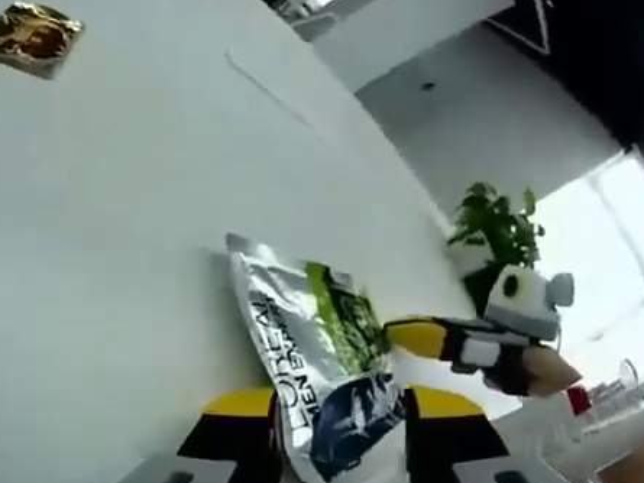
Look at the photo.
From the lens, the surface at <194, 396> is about 9.4 centimetres away.
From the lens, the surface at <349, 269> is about 25.3 centimetres away.
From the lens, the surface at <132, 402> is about 7.4 centimetres away.
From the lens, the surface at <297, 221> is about 22.2 centimetres away.
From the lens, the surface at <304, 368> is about 13.3 centimetres away.
